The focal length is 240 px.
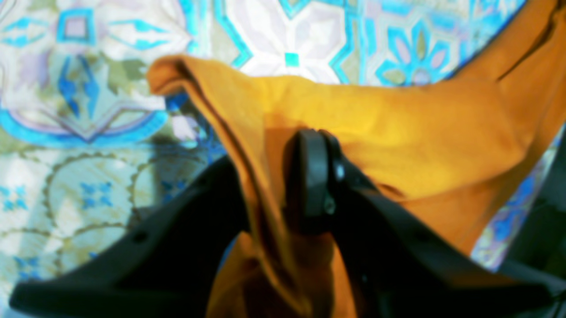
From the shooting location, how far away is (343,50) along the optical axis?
12.4 centimetres

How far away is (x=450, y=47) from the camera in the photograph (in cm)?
14.6

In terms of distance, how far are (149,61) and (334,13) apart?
0.286 ft

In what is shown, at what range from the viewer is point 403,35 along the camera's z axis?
13.4cm

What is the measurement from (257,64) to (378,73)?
0.228 feet

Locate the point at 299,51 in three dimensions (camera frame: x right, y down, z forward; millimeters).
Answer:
(6, -54, 116)

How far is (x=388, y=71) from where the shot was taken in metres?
0.14

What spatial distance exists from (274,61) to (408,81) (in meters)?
0.08

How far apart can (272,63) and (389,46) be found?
69 mm

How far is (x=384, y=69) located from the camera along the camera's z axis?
135 mm

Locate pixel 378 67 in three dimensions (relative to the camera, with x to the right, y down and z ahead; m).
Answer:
(0.050, -0.052, 0.133)

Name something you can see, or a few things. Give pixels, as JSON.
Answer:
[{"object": "T-shirt", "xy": [398, 132]}]

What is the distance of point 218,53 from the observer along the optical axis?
0.337ft

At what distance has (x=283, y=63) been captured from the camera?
0.374ft

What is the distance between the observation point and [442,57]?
5.74 inches
